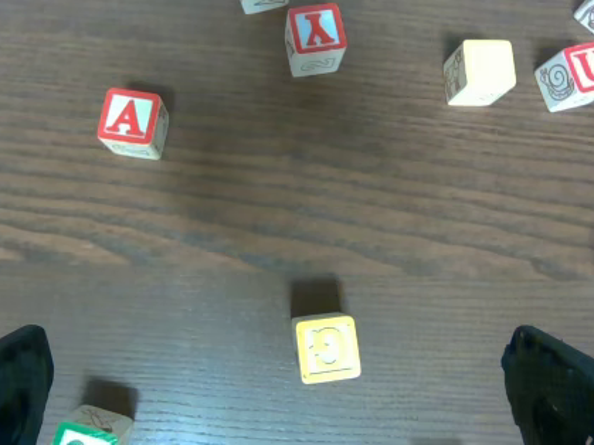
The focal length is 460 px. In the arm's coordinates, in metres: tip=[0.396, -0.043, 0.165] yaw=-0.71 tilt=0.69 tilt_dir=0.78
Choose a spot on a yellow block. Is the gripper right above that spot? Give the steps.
Yellow block: pixel (326, 350)
Spot straight below the gripper: (251, 318)
Error right in the picture ~ 0.037 m
Error up in the picture ~ -0.014 m
Picture right, in the arm's axes = (cos(yaw), sin(yaw)) = (cos(-0.71), sin(-0.71)) = (0.758, -0.652)
Picture up, in the arm's axes = (-sin(yaw), cos(yaw)) = (0.652, 0.758)
Move = error right * picture right + error up * picture up = 0.037 * (0.758, -0.652) + (-0.014) * (0.652, 0.758) = (0.019, -0.035) m
New position = tip + move = (0.396, -0.043) + (0.019, -0.035) = (0.415, -0.078) m
Distance to move = sqrt(0.019**2 + (-0.035)**2) = 0.040 m
Lined up (within 0.02 m)? 0.040 >= 0.02, so no
